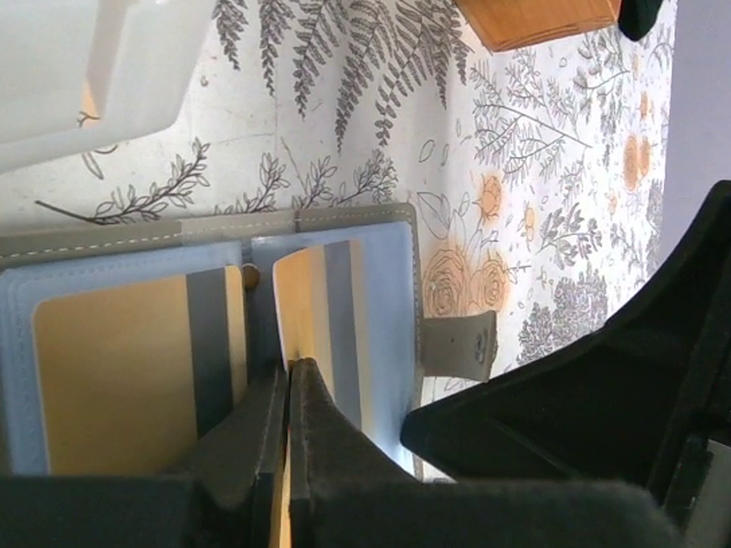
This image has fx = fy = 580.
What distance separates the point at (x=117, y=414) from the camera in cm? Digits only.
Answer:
10.2
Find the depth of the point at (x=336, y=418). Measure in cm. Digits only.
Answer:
10.0
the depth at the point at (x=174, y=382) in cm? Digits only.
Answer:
11.3
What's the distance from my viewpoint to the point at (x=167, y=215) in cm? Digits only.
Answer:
12.7
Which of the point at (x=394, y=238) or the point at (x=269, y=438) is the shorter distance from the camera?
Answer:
point at (x=269, y=438)
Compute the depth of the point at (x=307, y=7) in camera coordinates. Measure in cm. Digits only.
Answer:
16.2
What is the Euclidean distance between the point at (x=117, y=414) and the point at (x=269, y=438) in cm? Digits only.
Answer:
3.3
